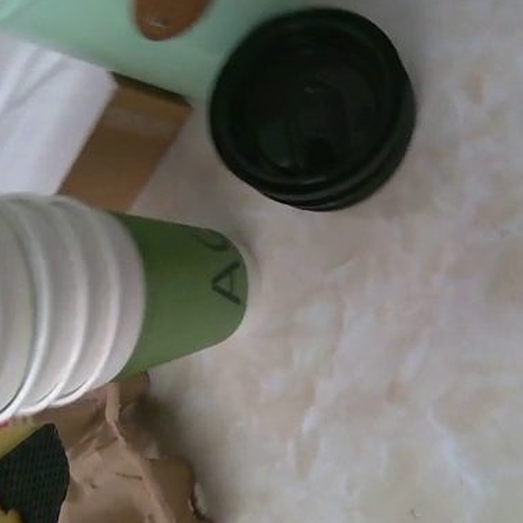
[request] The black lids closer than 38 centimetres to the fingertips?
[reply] Yes.
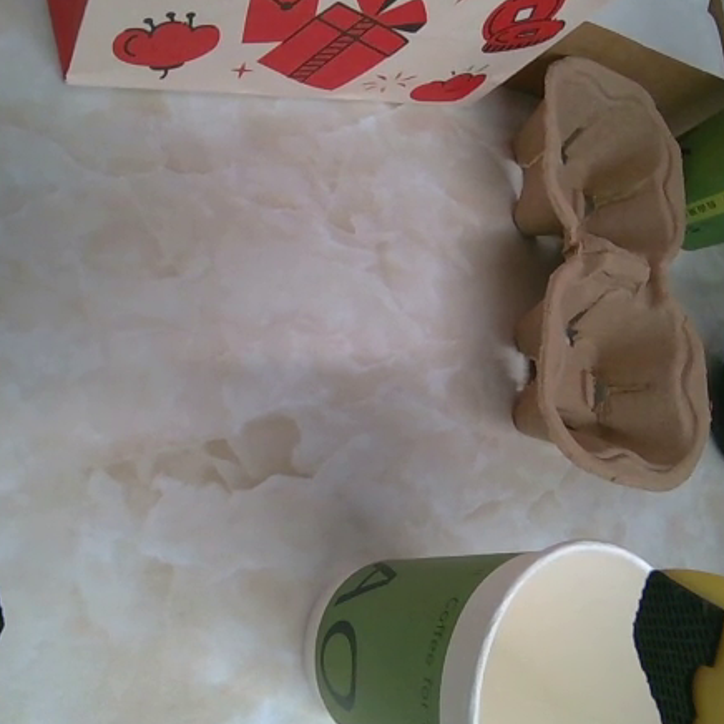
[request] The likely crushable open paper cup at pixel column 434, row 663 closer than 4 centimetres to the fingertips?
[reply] No.
